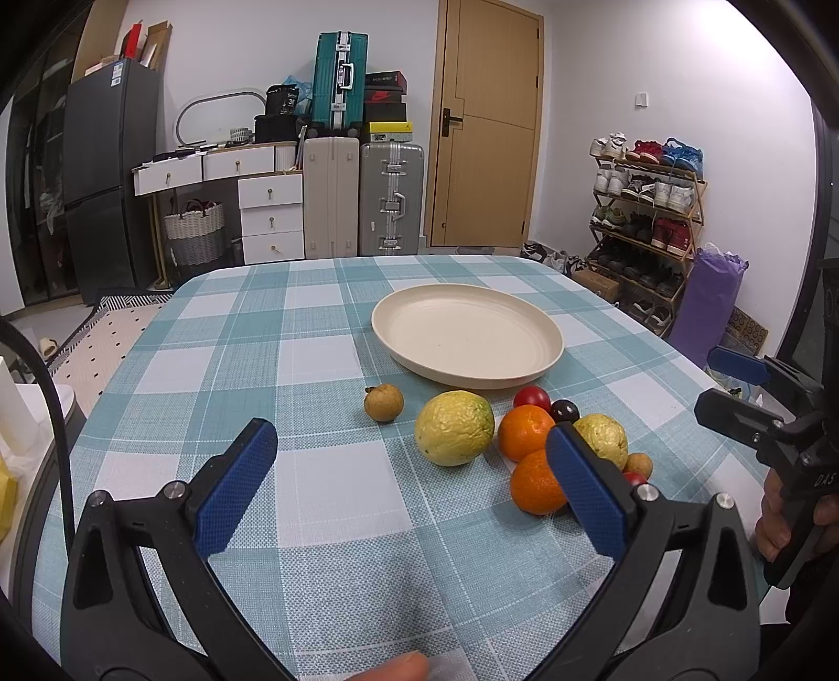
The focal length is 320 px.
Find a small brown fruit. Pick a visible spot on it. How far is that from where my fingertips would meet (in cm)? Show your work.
Where the fingertips would meet: pixel (410, 412), depth ≈ 13.1 cm
Small brown fruit: pixel (384, 402), depth ≈ 27.6 cm
Forward = object depth - fingertip depth = 27.6 - 13.1 = 14.5 cm
Right of the fingertips ≈ -2.2 cm
Down from the fingertips ≈ 3.0 cm
Straight-line distance = √(forward² + right² + down²) = √(14.5² + (-2.2)² + 3.0²) = 15.0 cm
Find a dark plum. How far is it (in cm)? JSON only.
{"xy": [564, 410], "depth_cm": 27.5}
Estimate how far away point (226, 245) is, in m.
2.033
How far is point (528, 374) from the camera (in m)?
0.311
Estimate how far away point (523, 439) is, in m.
0.236
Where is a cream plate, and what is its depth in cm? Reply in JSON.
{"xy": [467, 336], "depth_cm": 43.1}
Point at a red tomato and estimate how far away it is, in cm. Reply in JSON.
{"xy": [531, 397], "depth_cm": 28.5}
